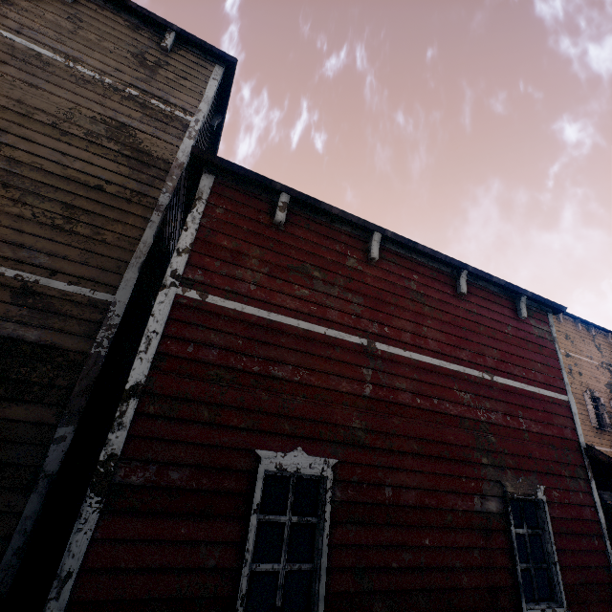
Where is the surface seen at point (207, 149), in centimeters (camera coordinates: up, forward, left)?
(451, 884, 283)

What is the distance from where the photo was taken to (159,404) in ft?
10.8

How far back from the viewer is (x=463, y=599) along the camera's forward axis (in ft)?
12.8

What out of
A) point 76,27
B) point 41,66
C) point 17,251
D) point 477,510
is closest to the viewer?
point 17,251

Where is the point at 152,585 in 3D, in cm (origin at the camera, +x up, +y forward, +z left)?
(-253, 276, 139)

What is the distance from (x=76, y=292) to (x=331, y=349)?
3.59m

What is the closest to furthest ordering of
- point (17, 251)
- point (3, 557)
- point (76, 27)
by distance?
point (3, 557) → point (17, 251) → point (76, 27)

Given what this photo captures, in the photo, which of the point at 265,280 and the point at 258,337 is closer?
the point at 258,337

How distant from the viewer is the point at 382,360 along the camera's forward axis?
4.74m

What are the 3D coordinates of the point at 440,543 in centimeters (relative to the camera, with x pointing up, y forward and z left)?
(-313, 404, -177)

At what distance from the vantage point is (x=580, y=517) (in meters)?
5.26

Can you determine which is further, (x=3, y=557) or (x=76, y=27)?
(x=76, y=27)

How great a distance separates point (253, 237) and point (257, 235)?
3.1 inches

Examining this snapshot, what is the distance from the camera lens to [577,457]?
5781 millimetres

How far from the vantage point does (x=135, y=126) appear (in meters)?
5.46

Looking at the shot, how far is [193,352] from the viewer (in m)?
3.62

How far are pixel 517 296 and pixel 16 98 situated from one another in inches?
390

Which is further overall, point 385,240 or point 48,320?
point 385,240

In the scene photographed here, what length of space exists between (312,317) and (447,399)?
8.60 ft

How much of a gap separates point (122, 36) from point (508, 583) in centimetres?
1137

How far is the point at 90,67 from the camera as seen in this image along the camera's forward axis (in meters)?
5.52

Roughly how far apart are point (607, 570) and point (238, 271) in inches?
306

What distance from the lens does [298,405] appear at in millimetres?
3910
